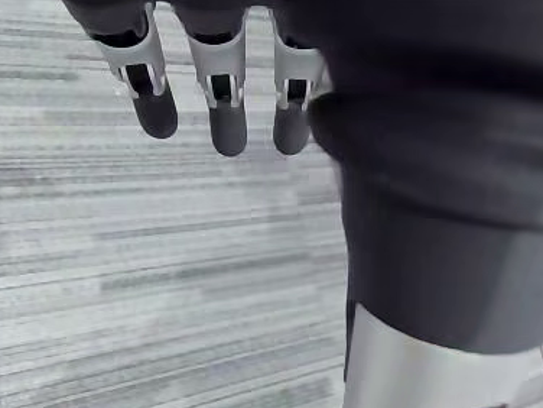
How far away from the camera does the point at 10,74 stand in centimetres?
66.0

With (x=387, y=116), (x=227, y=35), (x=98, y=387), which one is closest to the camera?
(x=387, y=116)

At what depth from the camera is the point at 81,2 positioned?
9.2cm

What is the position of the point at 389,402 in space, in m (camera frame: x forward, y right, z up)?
(0.063, 0.017, -0.029)

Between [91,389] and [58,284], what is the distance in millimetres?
140

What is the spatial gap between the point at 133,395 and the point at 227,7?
0.583m

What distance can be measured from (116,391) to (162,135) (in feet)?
1.570

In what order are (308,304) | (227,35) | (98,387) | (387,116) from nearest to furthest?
1. (387,116)
2. (227,35)
3. (98,387)
4. (308,304)

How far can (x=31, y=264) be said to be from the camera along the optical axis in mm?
588

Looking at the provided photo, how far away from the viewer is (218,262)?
66.5 centimetres

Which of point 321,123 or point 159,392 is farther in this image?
point 159,392

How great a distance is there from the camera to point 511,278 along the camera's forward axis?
1.90 inches

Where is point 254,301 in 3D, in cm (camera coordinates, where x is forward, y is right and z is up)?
(65.9, -2.4, -14.6)

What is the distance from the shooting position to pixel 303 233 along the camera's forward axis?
73.5cm

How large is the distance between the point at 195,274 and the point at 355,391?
23.46 inches

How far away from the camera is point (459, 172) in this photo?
4.5 centimetres

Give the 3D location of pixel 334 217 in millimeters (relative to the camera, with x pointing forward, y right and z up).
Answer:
(768, 112, -24)

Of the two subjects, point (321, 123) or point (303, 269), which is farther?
point (303, 269)

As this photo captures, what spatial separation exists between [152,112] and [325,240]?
0.594 meters

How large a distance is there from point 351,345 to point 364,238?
2.1 centimetres

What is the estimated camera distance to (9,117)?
0.640 m

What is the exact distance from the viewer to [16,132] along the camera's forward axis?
0.637 meters
